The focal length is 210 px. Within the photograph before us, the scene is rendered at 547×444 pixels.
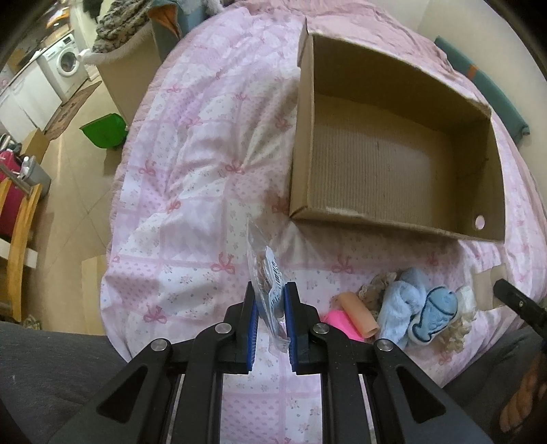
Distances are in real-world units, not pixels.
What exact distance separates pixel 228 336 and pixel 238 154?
230 mm

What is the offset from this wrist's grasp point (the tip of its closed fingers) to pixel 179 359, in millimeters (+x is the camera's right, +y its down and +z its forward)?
(-33, 12, -68)

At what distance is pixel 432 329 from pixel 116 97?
108.5cm

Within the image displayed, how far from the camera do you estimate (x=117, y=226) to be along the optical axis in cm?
20.9

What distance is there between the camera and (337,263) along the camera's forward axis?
0.688ft

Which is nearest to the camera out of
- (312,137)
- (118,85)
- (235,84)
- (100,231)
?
(312,137)

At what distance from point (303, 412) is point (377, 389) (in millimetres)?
142

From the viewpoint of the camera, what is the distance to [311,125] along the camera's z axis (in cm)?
13.3

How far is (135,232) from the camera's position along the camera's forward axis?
201mm

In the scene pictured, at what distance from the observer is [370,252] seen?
21.6cm

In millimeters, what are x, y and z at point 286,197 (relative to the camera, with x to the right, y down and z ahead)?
(17, -38, 227)

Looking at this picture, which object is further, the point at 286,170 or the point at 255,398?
the point at 286,170

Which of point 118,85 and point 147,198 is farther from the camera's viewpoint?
point 118,85

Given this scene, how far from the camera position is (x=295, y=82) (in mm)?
307

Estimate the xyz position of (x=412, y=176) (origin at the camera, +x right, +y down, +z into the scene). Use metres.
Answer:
(0.195, -0.077, 0.237)

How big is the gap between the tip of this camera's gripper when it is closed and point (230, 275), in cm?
7.7

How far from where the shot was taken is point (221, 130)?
250mm

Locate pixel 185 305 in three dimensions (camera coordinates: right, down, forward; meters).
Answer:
(-0.084, 0.072, 0.184)

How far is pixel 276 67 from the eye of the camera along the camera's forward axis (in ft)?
1.049

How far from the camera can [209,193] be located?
8.48 inches

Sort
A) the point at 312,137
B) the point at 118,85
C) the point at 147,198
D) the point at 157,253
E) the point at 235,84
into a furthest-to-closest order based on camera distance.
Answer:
the point at 118,85
the point at 235,84
the point at 147,198
the point at 157,253
the point at 312,137

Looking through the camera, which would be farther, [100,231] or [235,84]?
[100,231]

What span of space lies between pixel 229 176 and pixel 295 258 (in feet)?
0.407

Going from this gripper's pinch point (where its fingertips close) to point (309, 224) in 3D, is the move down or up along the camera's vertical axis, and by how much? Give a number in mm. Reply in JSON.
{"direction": "up", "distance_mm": 43}

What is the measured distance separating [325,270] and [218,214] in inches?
4.77

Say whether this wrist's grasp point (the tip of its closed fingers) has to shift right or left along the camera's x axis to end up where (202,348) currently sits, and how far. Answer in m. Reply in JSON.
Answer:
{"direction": "left", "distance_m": 0.024}

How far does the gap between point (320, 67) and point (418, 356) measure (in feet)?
1.137
